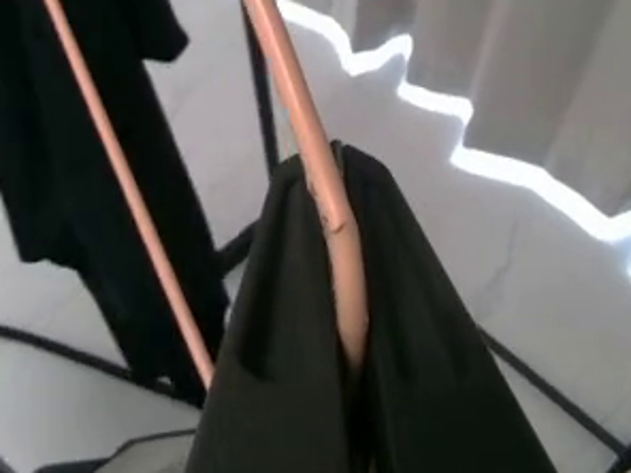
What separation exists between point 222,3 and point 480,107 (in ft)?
2.268

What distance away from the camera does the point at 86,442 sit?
1138 mm

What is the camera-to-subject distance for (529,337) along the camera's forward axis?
121.0 centimetres

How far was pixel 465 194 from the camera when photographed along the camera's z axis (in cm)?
134.3

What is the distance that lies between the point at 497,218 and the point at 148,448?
0.762 m

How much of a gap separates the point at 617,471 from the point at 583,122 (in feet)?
1.830

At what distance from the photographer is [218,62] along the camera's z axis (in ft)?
5.023

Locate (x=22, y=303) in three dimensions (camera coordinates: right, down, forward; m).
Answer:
(-0.546, 0.125, 1.260)

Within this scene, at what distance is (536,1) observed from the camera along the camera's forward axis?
1.104 m

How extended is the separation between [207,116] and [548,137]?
68.8 centimetres

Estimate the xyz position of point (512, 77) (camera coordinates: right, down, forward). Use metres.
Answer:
(0.348, -0.282, 1.226)

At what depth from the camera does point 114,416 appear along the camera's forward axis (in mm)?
1156

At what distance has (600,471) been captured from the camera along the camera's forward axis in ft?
3.613

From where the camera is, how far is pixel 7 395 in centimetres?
118.0

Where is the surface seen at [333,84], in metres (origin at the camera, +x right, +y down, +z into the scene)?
(0.038, -0.332, 1.485)

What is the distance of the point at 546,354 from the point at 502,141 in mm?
402

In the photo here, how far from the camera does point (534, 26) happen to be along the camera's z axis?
113.6 cm
